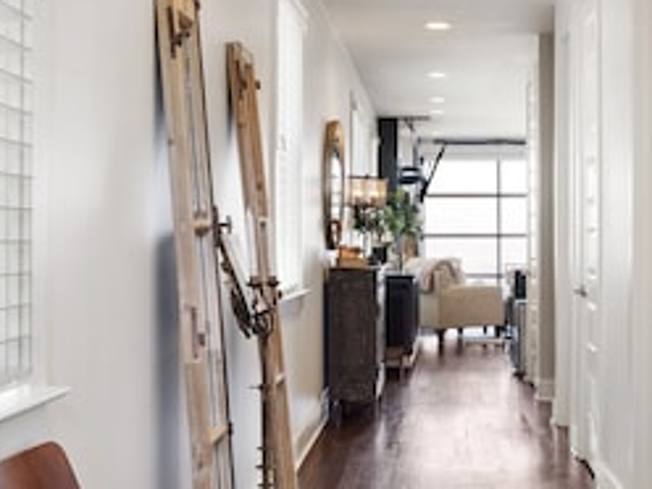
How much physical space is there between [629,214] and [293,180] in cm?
181

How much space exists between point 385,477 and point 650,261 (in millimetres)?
1875

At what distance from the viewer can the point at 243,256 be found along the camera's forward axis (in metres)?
4.00

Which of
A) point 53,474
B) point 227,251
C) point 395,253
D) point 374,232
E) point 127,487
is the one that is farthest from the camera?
point 395,253

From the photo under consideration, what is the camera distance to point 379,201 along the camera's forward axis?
9328 millimetres

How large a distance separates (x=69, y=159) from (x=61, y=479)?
616mm

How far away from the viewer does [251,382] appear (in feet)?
13.9

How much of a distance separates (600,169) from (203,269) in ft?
7.95

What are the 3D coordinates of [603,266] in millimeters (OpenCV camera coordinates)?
(1231, 99, 4819)

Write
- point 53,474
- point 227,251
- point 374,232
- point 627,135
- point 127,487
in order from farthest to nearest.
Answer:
point 374,232
point 627,135
point 227,251
point 127,487
point 53,474

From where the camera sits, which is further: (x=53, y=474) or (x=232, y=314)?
(x=232, y=314)

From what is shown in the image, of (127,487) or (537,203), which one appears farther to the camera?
(537,203)

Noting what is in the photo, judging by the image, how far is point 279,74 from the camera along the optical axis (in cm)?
510

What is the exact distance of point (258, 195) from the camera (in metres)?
3.83

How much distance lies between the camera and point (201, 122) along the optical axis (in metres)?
3.16

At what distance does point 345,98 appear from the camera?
8.57m

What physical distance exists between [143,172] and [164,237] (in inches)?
11.4

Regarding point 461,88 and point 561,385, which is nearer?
point 561,385

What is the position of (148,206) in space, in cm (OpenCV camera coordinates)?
(-44, -10, 282)

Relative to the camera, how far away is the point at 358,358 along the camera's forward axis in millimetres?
7082

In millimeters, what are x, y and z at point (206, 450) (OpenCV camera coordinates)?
(-292, 512, 2808)

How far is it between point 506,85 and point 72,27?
8.41 metres

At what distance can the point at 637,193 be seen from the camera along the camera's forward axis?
4.02 metres
